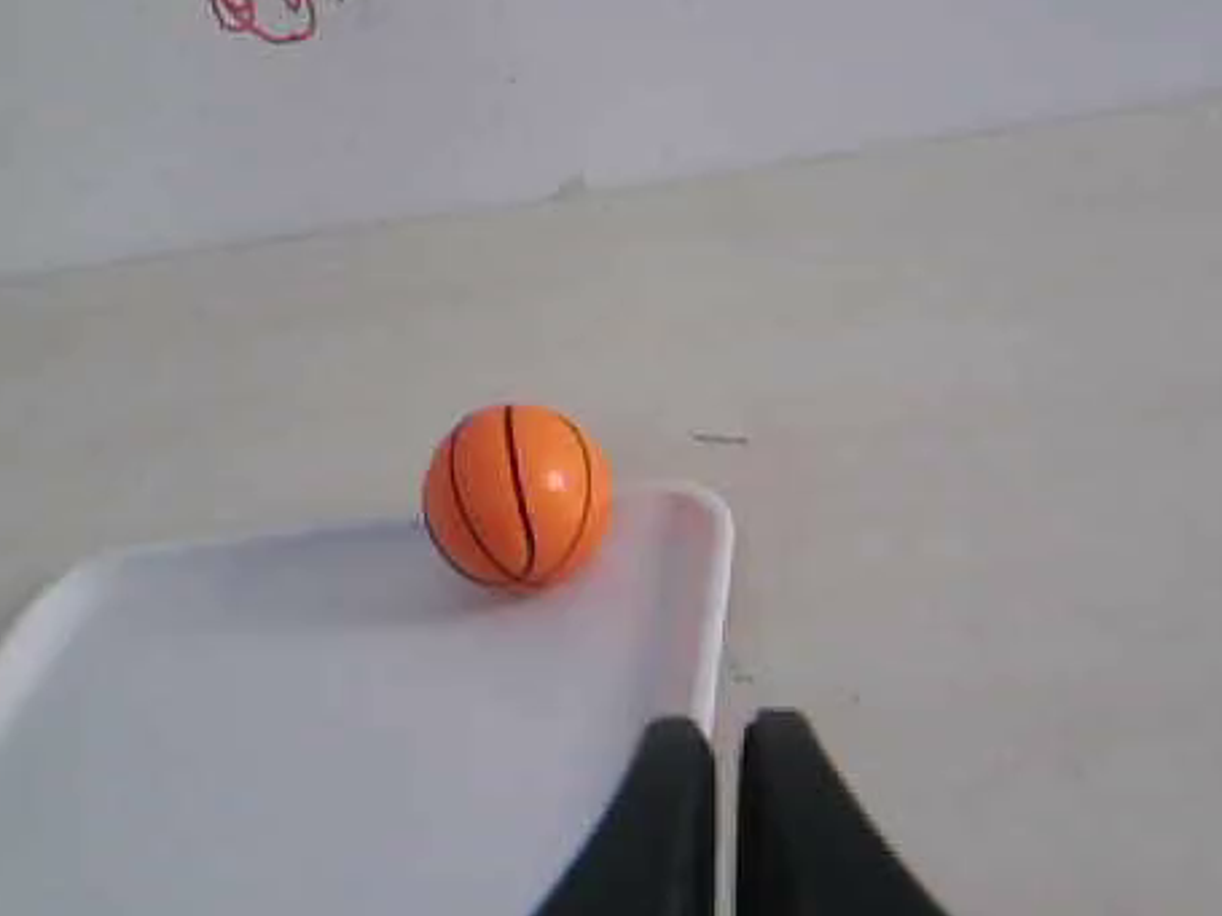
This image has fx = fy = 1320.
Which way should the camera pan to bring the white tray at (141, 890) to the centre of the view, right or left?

left

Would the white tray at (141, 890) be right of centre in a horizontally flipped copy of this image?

yes

